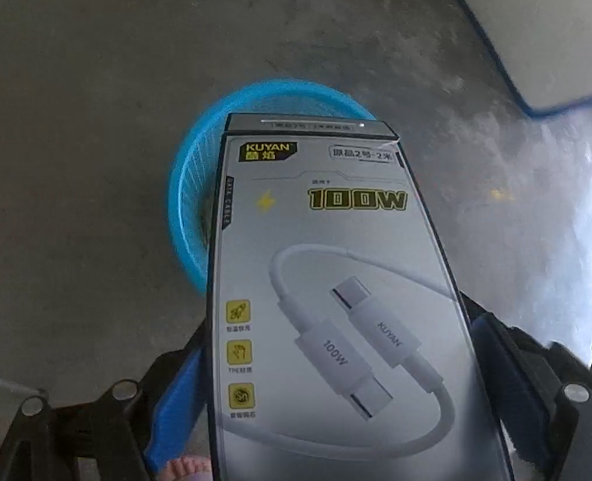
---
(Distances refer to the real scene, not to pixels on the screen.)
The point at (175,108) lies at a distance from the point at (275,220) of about 18.6 inches.
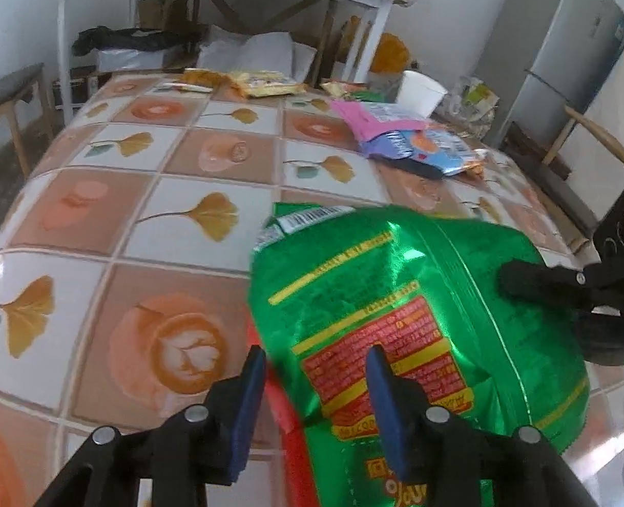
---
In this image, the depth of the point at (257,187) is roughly 9.8 inches.
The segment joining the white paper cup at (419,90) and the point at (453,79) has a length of 74.3 inches.
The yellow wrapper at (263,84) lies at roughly 15.6 inches from the camera.
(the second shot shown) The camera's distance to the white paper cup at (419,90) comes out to 16.3 inches.
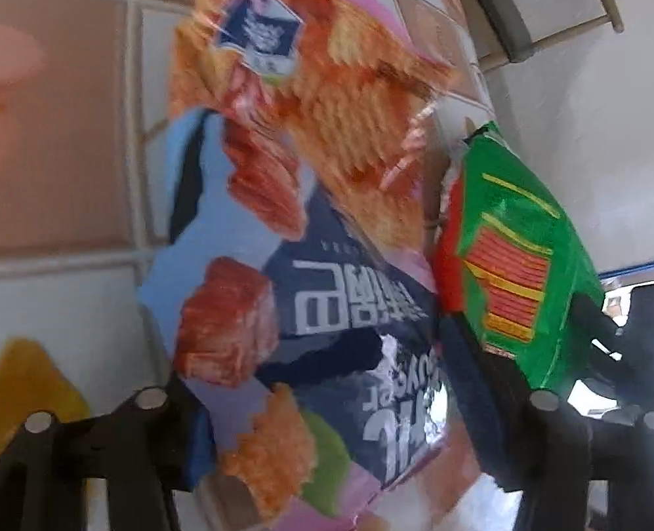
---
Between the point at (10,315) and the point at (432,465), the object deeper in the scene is the point at (432,465).
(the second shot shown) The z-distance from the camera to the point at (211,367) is 5.3 inches.
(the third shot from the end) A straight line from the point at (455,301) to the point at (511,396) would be 1.6 inches long.
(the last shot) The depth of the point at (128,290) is 4.7 inches.
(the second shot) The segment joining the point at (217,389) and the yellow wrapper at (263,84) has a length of 16.6 inches.
